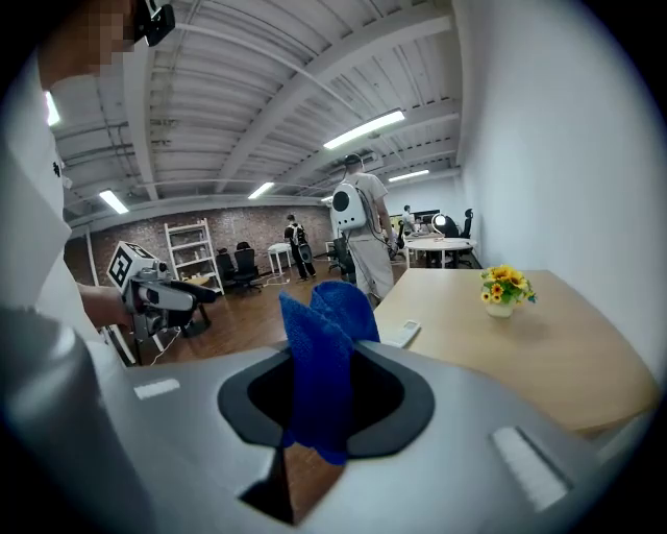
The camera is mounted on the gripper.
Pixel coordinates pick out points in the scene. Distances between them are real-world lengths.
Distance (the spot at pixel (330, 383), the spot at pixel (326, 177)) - 493 centimetres
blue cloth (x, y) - (322, 355)
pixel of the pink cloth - not found
